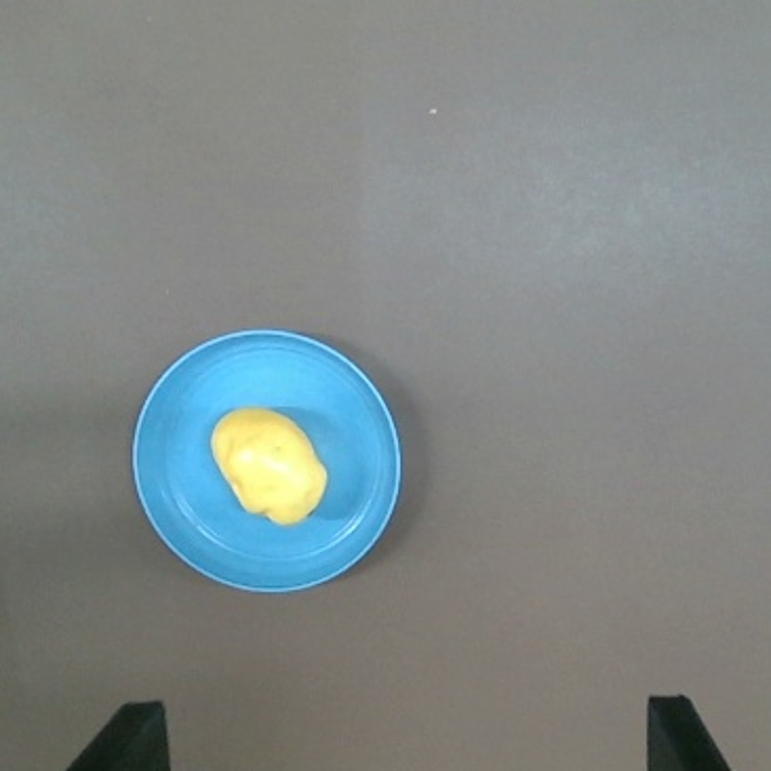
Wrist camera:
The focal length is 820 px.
(1) The yellow potato vs the blue plate at pixel <285, 371>: which one is larger in actual size?
Solution: the blue plate
(2) Which way, right or left, should the yellow potato be shifted to be centred horizontally in the image?
Solution: right
